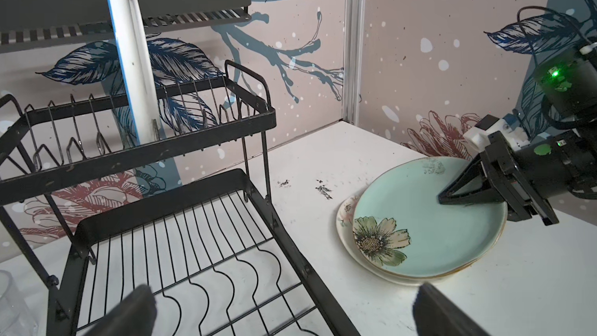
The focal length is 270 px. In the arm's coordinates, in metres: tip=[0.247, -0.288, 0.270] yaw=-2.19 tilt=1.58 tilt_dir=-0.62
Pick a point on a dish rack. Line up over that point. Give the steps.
Dish rack: pixel (101, 163)
Where the gripper would land: below the picture
Error right in the picture ~ -0.149 m
Error up in the picture ~ 0.131 m
Picture right, in the arm's axes = (cos(yaw), sin(yaw)) = (cos(-2.19), sin(-2.19)) = (-0.580, -0.814)
Picture up, in the arm's axes = (-sin(yaw), cos(yaw)) = (0.814, -0.580)
Move = error right * picture right + error up * picture up = -0.149 * (-0.580, -0.814) + 0.131 * (0.814, -0.580) = (0.193, 0.045) m
Target = tip + move = (0.247, -0.288) + (0.193, 0.045) = (0.440, -0.243) m
Distance to move = sqrt(0.193**2 + 0.045**2) = 0.198 m
Already lined up (within 0.02 m)? 0.198 >= 0.02, so no
